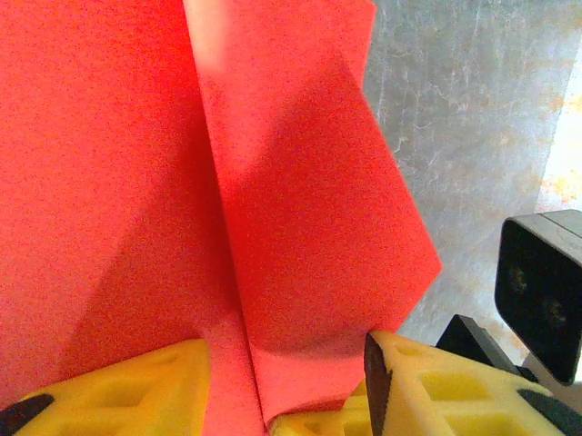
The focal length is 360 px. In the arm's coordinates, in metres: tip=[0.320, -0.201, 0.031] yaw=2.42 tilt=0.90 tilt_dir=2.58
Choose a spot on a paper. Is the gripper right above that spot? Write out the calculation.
Paper: at (300, 228)
Spot straight below the gripper: (276, 343)
Gap right in the image ≈ 0.002 m
Gap up in the image ≈ 0.034 m
Image right, in the arm's axes = (cos(yaw), sin(yaw)) = (cos(2.42), sin(2.42)) = (-0.751, 0.661)
Image up, in the arm's axes = (-sin(yaw), cos(yaw)) = (-0.661, -0.751)
Move = gap right × image right + gap up × image up = 0.002 × (-0.751, 0.661) + 0.034 × (-0.661, -0.751) = (-0.024, -0.024) m
New position = tip + move = (0.320, -0.201) + (-0.024, -0.024) = (0.296, -0.225) m
Length of the move = √((-0.024)² + (-0.024)²) = 0.034 m
Lined up (within 0.02 m)? 0.034 ≥ 0.02, so no
